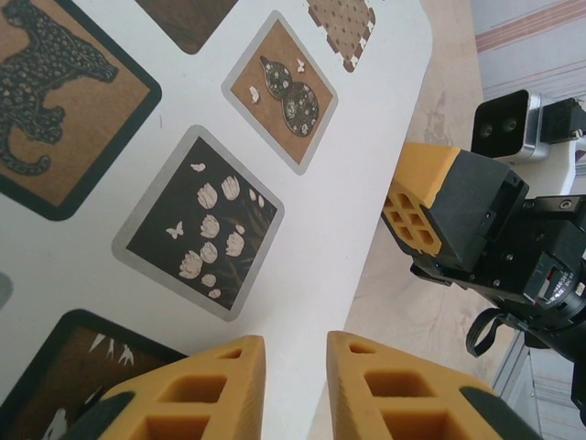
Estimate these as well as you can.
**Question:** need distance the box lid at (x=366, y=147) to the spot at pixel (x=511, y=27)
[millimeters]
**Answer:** approx. 570 mm

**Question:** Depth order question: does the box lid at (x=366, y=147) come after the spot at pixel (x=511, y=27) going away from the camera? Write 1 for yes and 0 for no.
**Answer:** 0

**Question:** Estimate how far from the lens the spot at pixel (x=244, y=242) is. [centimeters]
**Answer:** approx. 10.0 cm

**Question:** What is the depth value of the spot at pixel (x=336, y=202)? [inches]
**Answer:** approx. 5.1 in

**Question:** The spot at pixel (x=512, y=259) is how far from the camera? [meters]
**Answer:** approx. 0.176 m

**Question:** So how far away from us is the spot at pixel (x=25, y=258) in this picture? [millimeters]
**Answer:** approx. 65 mm

